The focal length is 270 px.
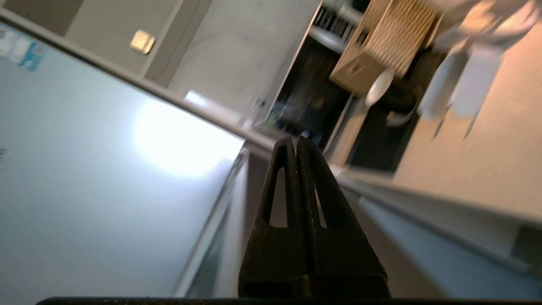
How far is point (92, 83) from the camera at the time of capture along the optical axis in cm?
71.0

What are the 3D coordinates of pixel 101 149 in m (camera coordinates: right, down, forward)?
(-0.449, -0.004, 0.725)

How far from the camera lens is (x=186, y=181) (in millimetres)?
748

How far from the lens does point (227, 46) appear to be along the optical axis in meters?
1.441

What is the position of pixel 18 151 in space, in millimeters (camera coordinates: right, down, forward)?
(-649, 2, 702)

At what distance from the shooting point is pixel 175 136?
29.36 inches

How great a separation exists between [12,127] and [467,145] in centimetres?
104.0

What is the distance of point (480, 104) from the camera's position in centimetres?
49.8

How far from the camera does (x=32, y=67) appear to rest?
69.0 cm

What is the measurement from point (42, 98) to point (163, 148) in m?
0.323

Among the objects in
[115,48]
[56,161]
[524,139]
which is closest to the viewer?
[524,139]

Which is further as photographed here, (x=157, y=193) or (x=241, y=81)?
(x=241, y=81)

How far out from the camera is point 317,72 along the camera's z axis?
3.583ft

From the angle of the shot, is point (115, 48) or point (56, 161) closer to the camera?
point (56, 161)

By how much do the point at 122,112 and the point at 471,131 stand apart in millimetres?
802

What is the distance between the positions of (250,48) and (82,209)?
3.578ft

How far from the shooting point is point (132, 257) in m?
0.747

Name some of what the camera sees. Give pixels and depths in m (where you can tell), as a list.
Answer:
- wicker basket (380, 42): 0.762 m
- open fridge door (106, 169): 0.729 m
- white bowl (378, 87)
